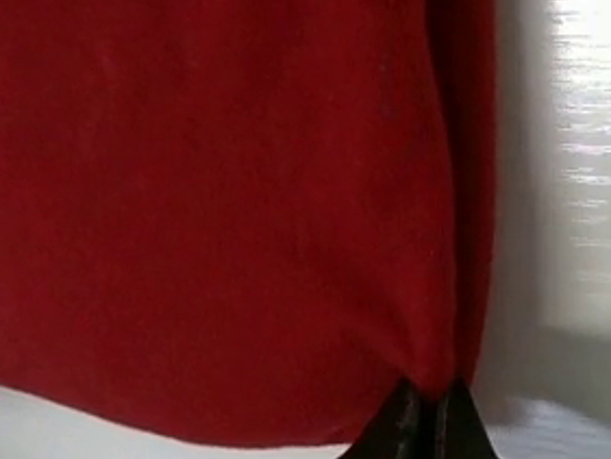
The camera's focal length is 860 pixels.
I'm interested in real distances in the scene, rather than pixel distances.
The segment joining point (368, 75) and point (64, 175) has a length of 8.7 cm.
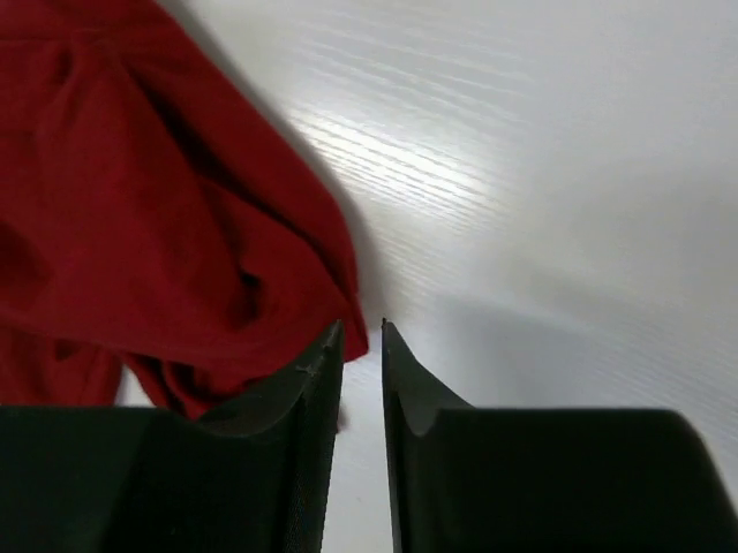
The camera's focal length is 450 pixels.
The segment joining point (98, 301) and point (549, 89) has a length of 21.0 cm.
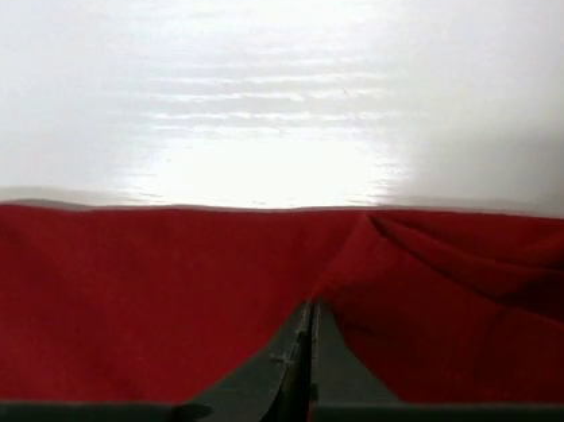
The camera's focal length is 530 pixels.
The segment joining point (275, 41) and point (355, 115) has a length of 3.3 cm.
